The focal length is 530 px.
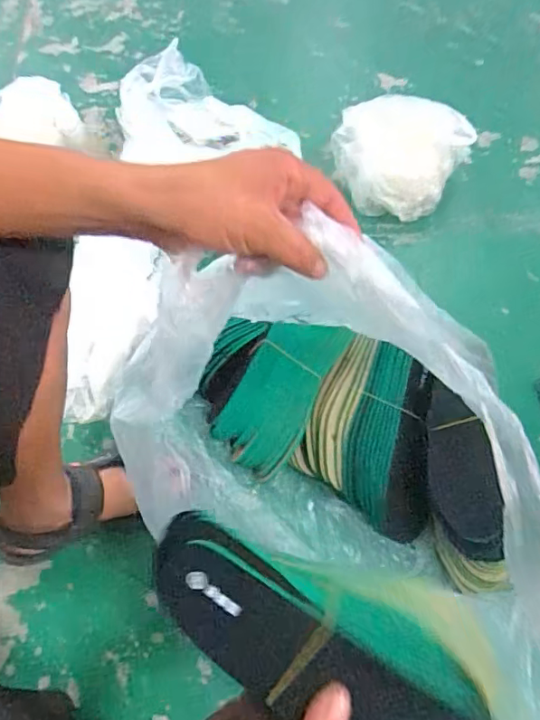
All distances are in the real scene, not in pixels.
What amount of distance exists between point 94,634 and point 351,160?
794 millimetres

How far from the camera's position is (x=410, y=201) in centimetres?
86.9

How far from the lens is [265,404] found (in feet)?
2.258

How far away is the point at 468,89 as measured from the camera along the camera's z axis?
1.223 meters

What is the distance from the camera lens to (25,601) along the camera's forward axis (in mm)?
629

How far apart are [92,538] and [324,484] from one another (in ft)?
0.980

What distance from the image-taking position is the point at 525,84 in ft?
3.949

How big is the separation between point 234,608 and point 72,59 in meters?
1.284

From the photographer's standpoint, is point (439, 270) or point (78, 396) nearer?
point (78, 396)

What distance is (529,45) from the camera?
48.07 inches

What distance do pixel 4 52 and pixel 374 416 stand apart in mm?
1207

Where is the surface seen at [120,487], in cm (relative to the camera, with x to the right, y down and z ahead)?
(-18.7, 16.0, 65.2)

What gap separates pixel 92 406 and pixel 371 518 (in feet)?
1.283

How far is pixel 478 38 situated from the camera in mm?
1236

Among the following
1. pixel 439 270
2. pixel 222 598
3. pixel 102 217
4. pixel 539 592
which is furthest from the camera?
pixel 439 270

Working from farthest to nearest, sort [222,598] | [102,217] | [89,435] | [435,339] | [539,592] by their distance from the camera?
[89,435]
[539,592]
[435,339]
[222,598]
[102,217]

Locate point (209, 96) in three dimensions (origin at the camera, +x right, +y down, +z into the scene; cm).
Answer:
(-11.3, -48.8, 96.4)

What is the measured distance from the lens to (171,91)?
3.015 feet

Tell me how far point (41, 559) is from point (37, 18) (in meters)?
1.307

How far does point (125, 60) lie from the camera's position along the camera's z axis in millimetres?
1185

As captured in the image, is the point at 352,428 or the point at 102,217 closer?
the point at 102,217

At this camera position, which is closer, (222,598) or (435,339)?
(222,598)

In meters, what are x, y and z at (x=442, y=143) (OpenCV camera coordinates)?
(0.279, -0.351, 0.860)
